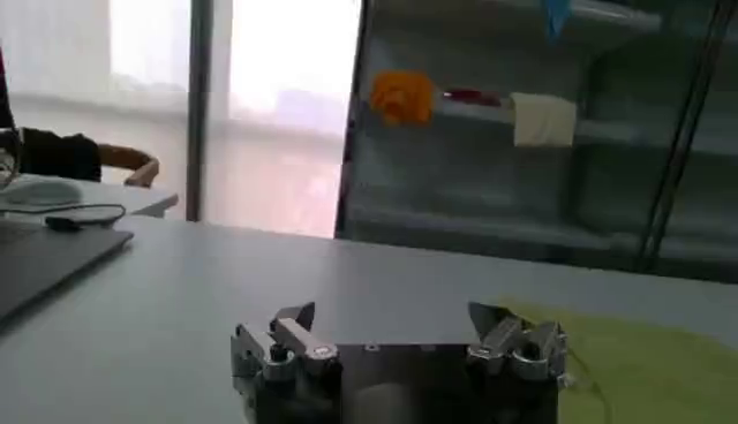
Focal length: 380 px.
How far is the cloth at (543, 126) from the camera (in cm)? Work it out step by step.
Actual size: about 15.3 cm
Endpoints: (543, 95), (543, 145)
Size in pixels = 145 - 95 = 50 px
Depth = focal length * actual size / size in pixels = 380 * 15.3 / 50 = 116.3 cm
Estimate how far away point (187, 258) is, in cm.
49.1
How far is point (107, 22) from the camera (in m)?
1.598
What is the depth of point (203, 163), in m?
1.731
